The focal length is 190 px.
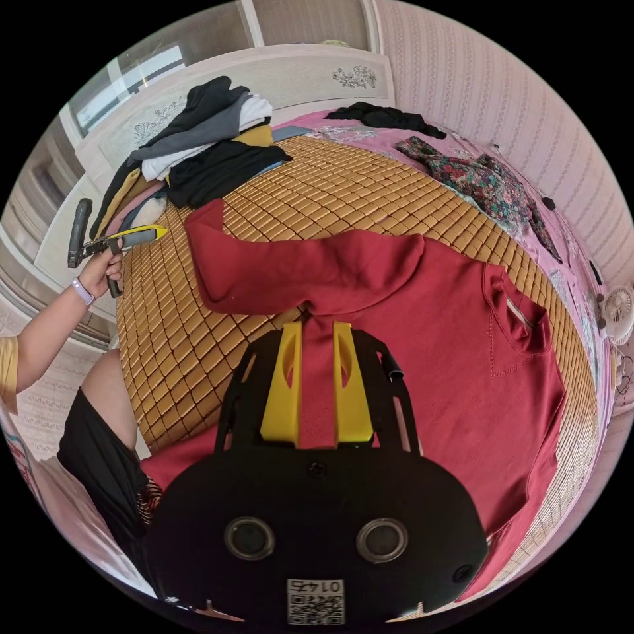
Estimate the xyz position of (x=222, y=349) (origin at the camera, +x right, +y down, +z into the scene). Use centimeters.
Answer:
(-14.0, 3.8, 25.2)

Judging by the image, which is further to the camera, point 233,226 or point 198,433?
point 233,226

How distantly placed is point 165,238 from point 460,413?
2.477 ft

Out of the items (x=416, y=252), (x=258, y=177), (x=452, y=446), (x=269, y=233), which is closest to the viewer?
(x=452, y=446)

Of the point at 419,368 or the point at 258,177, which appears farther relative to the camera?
the point at 258,177

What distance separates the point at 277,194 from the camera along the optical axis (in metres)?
0.376

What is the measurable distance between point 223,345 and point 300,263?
0.168 metres

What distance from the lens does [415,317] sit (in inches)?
9.23

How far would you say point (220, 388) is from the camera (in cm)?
23.4

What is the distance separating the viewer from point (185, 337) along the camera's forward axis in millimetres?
268

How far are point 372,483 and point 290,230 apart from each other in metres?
0.360

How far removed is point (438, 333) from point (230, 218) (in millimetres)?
477

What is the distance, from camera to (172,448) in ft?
0.617

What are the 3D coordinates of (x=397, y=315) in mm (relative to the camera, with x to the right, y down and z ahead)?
(108, -11, 235)

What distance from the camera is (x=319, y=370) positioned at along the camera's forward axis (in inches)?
8.53

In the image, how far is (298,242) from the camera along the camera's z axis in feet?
0.909

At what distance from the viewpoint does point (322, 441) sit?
0.189 metres

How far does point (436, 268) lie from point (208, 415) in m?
0.410

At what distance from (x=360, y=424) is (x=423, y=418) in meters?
0.198

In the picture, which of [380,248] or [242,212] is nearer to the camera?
[380,248]

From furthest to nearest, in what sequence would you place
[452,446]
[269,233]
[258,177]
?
[258,177], [269,233], [452,446]

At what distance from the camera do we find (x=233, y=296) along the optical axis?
27.2cm

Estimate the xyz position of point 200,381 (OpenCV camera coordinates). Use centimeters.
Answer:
(-17.7, 8.8, 24.2)
